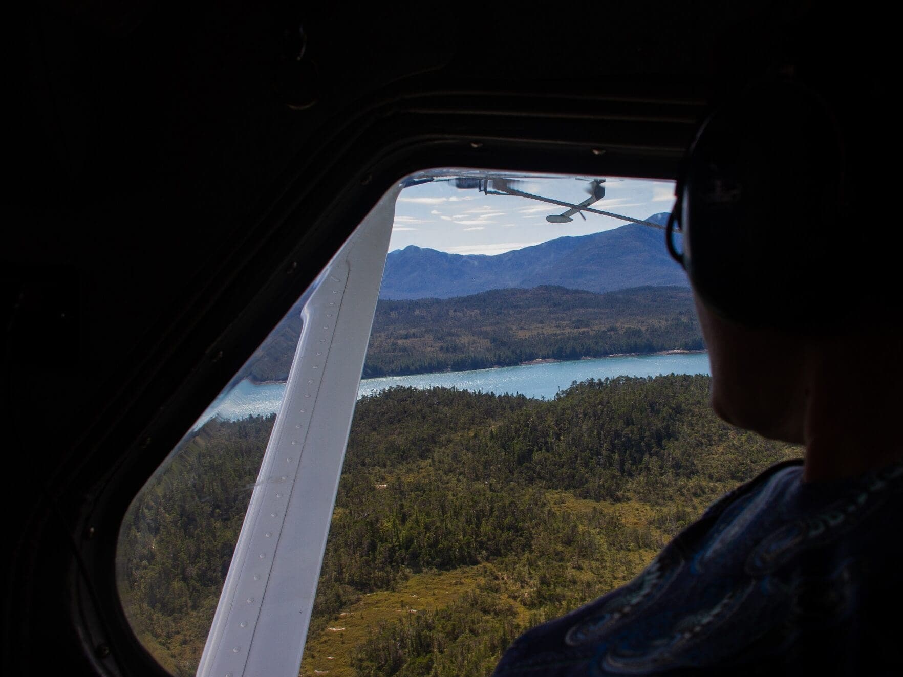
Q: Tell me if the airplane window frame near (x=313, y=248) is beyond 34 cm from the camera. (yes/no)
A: Yes
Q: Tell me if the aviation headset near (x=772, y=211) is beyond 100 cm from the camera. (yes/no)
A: No
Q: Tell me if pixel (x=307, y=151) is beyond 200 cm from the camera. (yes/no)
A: No
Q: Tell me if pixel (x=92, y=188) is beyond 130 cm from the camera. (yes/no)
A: No
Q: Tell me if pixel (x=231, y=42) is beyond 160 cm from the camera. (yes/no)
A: No
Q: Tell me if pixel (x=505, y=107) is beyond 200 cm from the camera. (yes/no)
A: No
